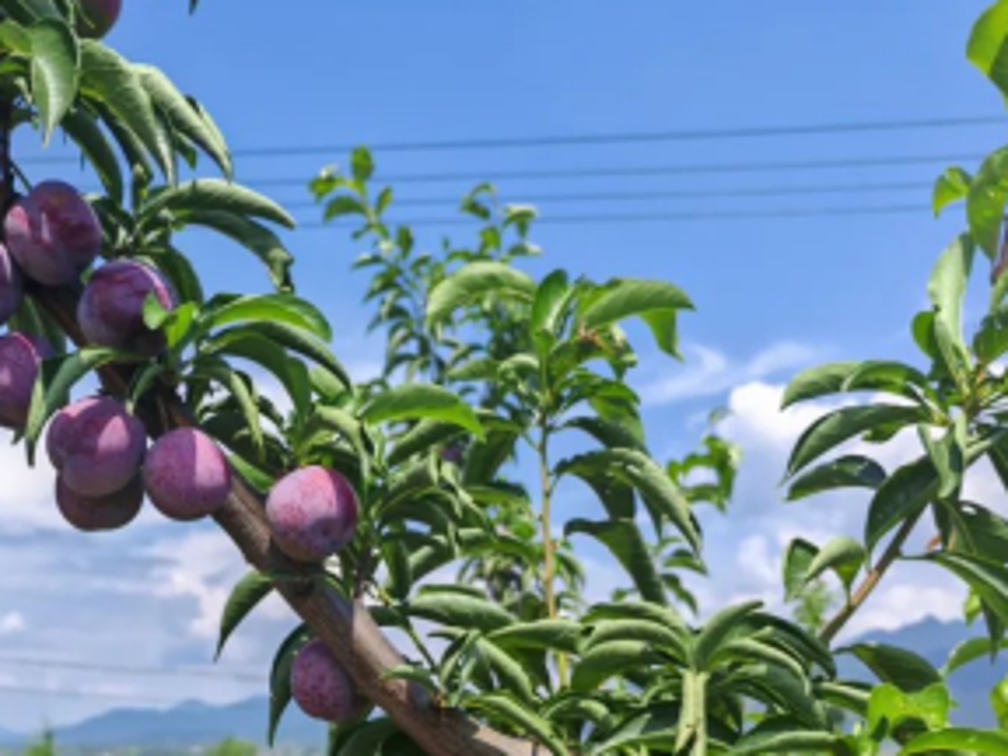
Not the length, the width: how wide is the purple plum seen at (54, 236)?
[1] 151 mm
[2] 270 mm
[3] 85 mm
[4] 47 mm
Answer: 4
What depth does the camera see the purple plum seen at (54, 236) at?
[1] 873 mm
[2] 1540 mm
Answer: 1
